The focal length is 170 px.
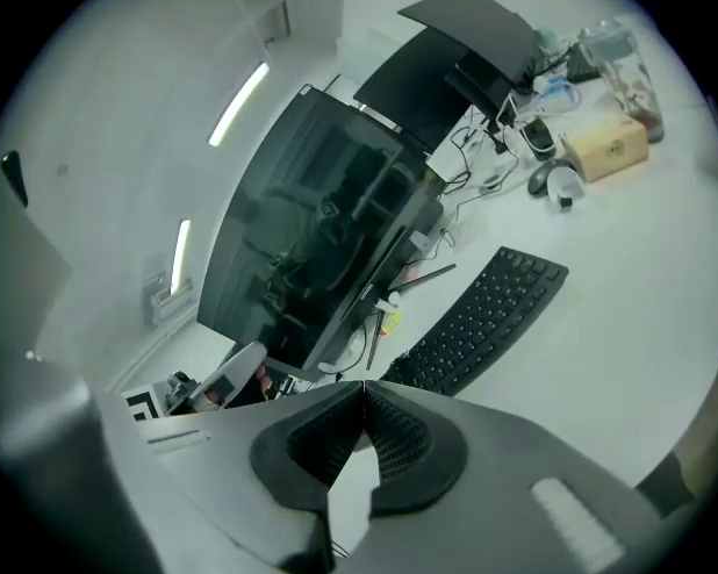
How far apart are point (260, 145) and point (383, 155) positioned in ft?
0.802

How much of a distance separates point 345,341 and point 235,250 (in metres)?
0.429

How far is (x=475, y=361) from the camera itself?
0.181 m

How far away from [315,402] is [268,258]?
0.349 meters

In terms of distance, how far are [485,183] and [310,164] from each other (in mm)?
422

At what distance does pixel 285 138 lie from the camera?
0.268m

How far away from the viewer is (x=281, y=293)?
1.269ft

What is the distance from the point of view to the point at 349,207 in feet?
1.104

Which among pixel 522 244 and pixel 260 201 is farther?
pixel 260 201

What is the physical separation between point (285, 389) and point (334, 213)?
1060mm

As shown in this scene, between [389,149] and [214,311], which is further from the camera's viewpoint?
[214,311]

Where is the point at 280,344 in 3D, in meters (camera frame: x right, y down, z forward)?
(-0.212, 0.155, 0.441)

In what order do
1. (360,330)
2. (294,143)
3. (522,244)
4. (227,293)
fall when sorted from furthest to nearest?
1. (360,330)
2. (227,293)
3. (294,143)
4. (522,244)

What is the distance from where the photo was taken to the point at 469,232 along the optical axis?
0.342 meters

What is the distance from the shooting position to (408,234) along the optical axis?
373 mm

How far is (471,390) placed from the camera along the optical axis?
18.9 cm

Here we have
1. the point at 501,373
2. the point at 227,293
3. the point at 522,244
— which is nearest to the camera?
the point at 501,373

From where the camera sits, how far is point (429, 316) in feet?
1.120

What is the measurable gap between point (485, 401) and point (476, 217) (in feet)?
1.198

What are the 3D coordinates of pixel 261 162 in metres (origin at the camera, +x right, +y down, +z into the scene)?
(-0.190, -0.244, 0.279)

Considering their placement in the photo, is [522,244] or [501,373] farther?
[522,244]

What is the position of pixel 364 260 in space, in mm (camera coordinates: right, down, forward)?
(11, -58, 384)

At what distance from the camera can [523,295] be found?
0.540 feet
